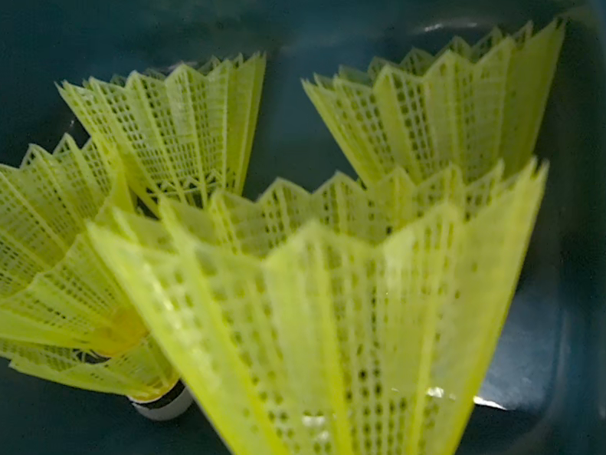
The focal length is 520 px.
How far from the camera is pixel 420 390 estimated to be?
7.5cm

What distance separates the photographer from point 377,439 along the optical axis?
0.076m

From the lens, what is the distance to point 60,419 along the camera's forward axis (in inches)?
8.44

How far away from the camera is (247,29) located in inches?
7.06

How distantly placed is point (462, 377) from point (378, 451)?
17 mm

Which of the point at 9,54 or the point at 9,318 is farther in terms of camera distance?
the point at 9,54

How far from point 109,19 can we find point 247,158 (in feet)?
0.200

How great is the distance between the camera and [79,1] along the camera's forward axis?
17.1cm

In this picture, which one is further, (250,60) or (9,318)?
(250,60)

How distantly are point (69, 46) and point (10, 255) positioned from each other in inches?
2.94

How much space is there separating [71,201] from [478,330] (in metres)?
0.150

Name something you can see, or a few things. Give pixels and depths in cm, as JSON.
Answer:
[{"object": "dark teal storage box", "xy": [604, 170], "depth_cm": 8.6}]

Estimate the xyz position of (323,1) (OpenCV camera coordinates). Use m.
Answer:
(0.007, -0.063, 0.158)

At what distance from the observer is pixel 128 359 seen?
187 mm

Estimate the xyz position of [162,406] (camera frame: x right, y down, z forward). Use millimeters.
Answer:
(-53, 65, 205)

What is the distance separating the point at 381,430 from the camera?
0.250ft

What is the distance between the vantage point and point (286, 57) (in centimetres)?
18.4
